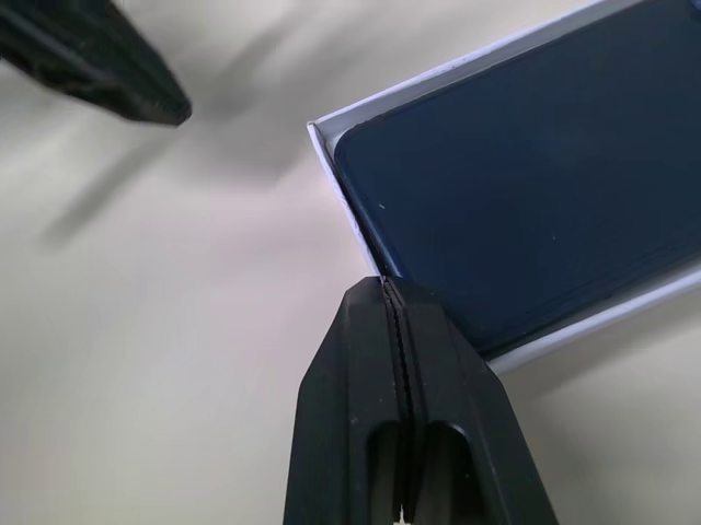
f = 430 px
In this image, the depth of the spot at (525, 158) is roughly 11 cm.
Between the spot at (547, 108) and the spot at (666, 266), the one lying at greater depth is the spot at (547, 108).
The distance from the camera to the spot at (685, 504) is 9 cm.
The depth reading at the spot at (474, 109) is 12 cm.
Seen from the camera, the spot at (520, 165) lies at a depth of 11 cm.
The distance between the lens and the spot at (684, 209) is 9 cm.
